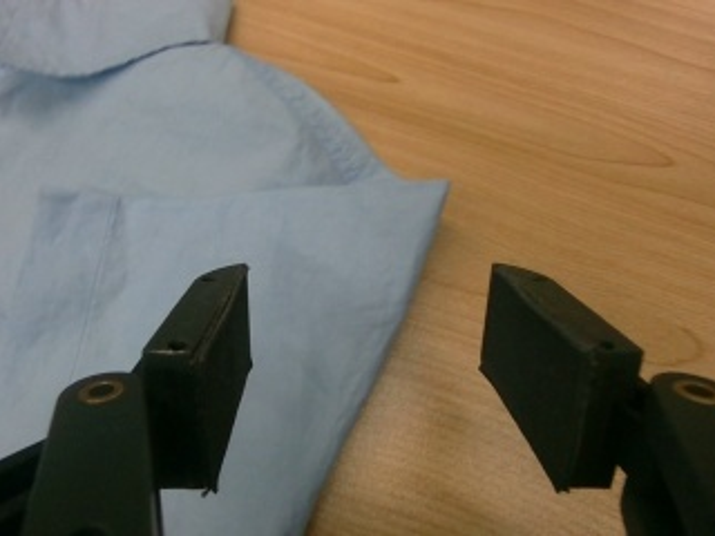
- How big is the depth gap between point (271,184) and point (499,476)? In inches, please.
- 1.3 in
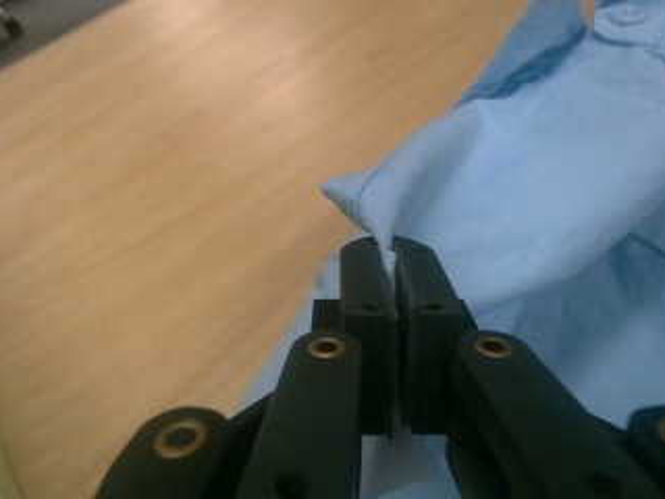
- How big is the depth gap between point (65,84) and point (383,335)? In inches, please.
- 10.3 in
